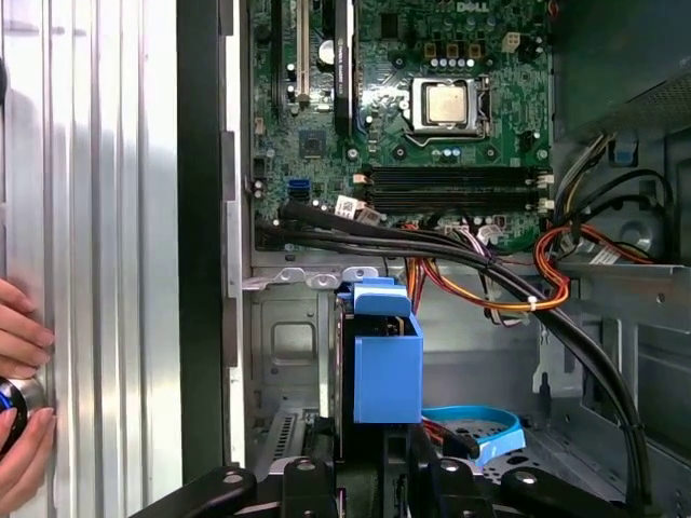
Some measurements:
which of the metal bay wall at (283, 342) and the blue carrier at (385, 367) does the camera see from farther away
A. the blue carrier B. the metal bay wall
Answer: B
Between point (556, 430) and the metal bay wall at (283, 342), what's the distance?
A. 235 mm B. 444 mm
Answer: A
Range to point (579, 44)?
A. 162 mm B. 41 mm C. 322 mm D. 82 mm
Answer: C
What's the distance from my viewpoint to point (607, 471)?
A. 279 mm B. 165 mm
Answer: A
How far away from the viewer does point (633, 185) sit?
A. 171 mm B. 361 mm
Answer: B
